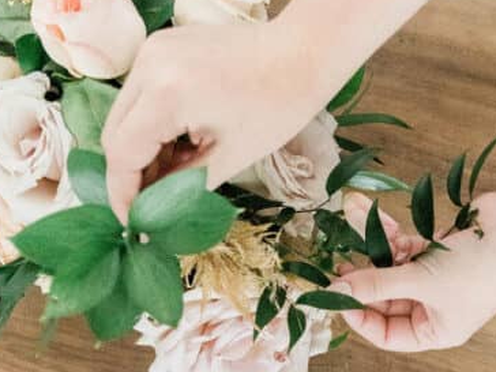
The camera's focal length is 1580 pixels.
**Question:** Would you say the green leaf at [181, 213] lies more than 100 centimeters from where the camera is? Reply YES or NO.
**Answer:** NO

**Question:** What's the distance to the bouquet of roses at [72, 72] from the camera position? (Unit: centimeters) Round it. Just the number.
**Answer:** 84

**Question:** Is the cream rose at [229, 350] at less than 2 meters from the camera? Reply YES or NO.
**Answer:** YES

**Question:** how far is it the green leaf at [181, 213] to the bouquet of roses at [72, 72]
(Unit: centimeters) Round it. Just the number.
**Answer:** 18

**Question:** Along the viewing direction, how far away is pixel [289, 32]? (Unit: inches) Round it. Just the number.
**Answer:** 32

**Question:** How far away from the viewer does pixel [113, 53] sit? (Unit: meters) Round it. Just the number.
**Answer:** 0.81

